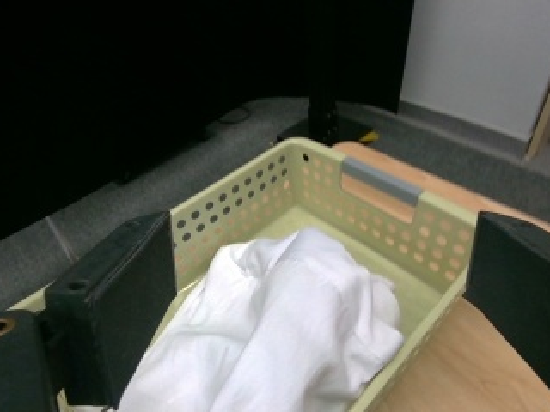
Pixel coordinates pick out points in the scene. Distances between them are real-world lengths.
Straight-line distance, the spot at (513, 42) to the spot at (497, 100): 0.209 m.
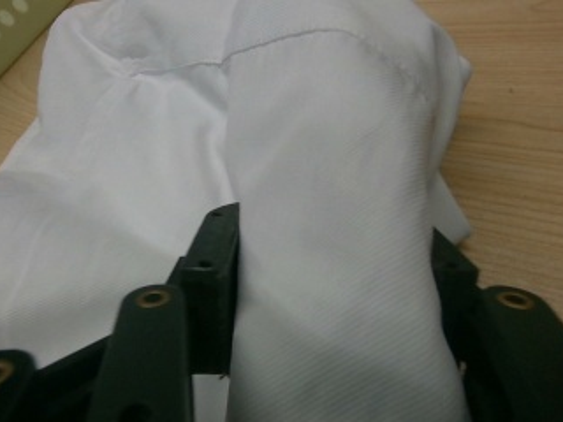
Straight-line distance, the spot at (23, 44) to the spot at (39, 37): 0.015 m.
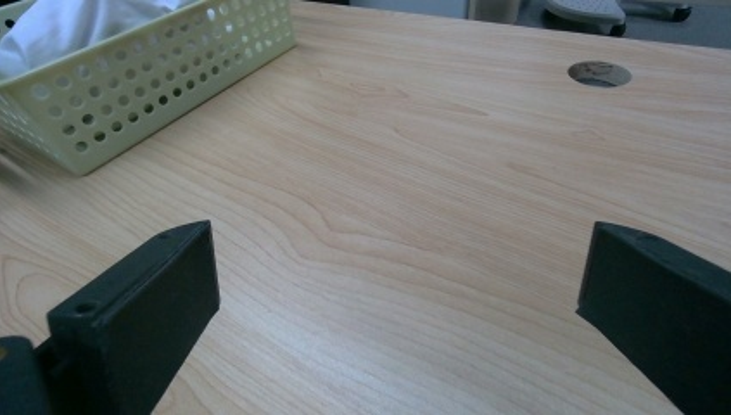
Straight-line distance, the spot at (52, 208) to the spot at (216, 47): 0.192 m.
